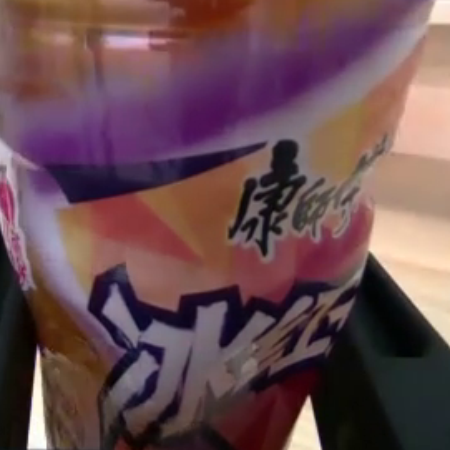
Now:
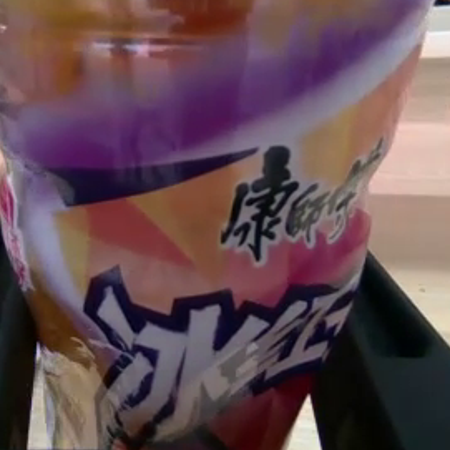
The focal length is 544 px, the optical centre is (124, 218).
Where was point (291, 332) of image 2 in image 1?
on the gripper
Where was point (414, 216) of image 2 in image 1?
out of view
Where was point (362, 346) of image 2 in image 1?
on the gripper
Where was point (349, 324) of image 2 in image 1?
on the gripper
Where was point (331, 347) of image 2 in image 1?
on the gripper
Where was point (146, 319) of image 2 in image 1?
on the gripper
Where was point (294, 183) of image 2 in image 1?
on the gripper
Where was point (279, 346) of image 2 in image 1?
on the gripper
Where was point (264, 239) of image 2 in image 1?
on the gripper
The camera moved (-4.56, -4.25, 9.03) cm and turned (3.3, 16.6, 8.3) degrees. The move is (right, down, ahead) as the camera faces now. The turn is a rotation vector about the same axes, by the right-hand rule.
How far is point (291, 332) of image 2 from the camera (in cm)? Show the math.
In image 1: it moves with the camera, so can't triangulate
Depth by eye ≈ 7.7 cm
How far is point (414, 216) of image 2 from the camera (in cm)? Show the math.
In image 1: out of view, so can't triangulate
Depth by eye ≈ 47.5 cm
